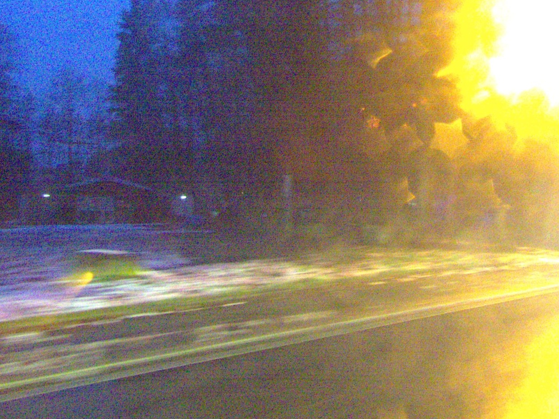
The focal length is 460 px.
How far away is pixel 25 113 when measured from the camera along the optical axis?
46583 millimetres

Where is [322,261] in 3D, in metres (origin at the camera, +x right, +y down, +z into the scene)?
(0.83, 0.97, 9.02)

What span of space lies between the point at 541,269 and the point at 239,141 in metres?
16.0

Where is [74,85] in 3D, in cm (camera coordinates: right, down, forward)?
(-2103, -1219, 4540)

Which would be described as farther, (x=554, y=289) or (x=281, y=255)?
(x=281, y=255)

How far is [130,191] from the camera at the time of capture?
36.6 metres

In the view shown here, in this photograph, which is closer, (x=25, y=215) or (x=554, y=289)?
(x=554, y=289)

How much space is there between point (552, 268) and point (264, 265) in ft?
18.3

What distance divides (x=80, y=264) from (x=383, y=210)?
735 inches

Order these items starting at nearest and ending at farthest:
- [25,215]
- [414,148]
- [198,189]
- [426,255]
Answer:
[426,255] → [414,148] → [25,215] → [198,189]

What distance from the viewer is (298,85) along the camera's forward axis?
535 inches

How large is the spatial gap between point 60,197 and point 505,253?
32977mm

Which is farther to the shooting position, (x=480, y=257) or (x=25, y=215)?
(x=25, y=215)

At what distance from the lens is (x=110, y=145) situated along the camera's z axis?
41298mm

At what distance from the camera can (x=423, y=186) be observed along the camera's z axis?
15.4m

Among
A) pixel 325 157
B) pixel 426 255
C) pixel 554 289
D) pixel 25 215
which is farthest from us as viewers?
pixel 25 215

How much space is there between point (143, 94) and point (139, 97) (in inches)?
18.8

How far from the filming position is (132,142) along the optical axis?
43637mm

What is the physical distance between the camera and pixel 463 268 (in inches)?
353

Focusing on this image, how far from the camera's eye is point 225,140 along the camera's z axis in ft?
89.5

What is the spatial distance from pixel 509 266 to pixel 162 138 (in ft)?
130

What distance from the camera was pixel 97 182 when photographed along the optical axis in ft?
125

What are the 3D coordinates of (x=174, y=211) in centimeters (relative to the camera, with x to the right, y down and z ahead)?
(-951, 14, 4106)
